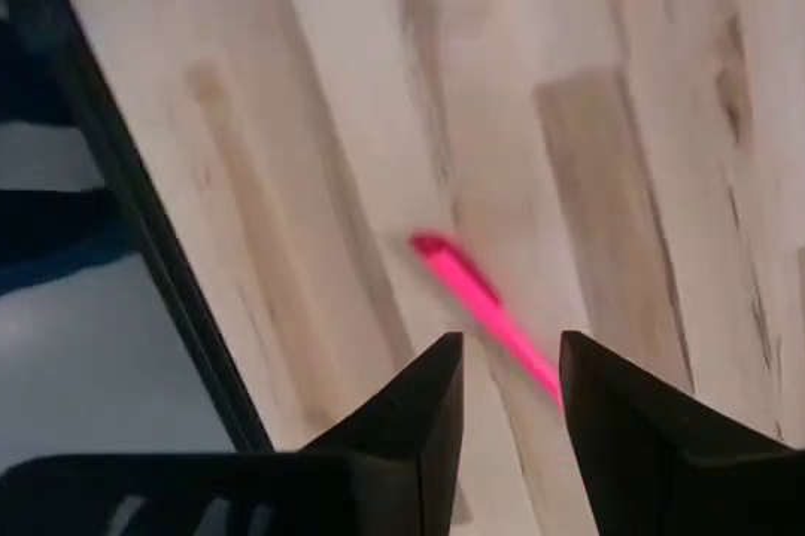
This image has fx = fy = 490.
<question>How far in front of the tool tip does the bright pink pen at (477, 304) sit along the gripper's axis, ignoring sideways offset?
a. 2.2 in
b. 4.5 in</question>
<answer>b</answer>
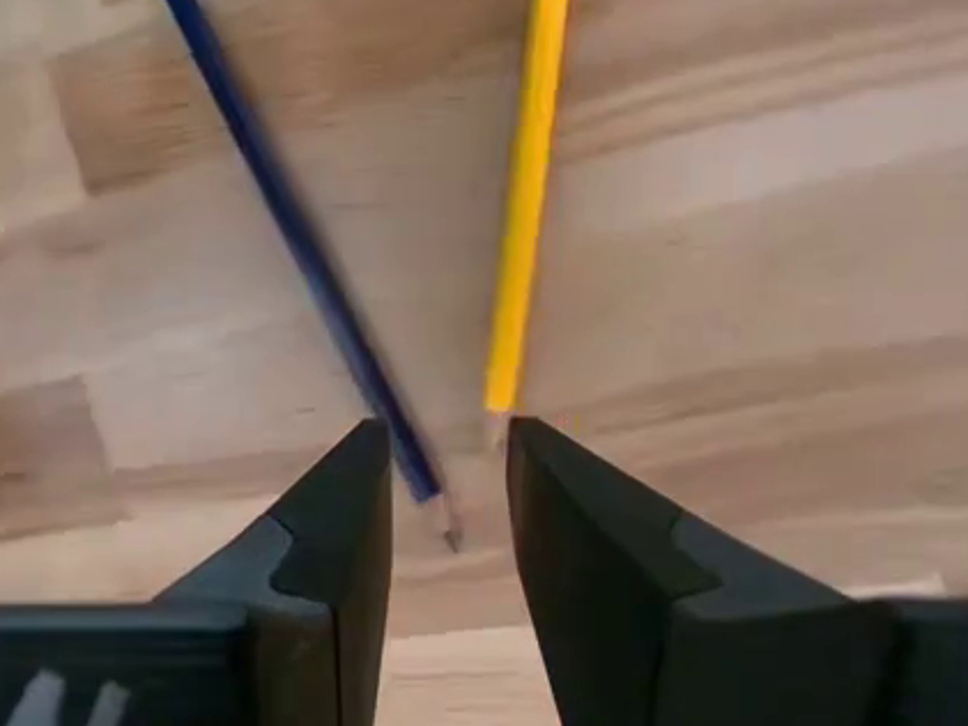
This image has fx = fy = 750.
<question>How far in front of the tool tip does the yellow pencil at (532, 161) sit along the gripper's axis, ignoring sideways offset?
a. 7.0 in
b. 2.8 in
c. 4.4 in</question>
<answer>b</answer>
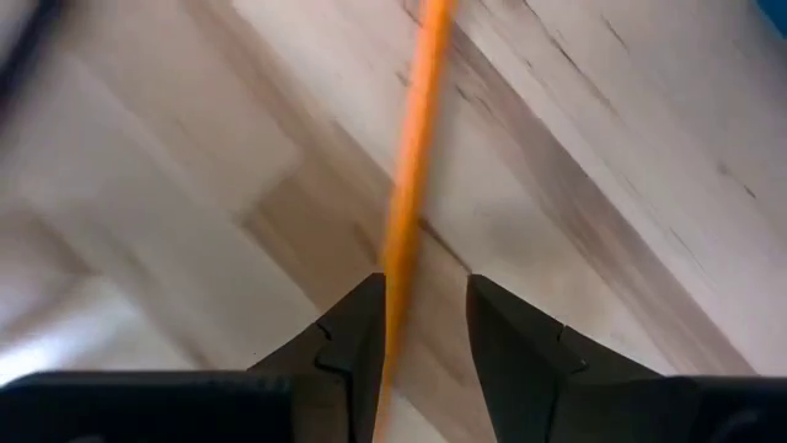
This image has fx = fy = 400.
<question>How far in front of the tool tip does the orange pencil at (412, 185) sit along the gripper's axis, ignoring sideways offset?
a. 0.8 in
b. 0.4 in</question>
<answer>a</answer>
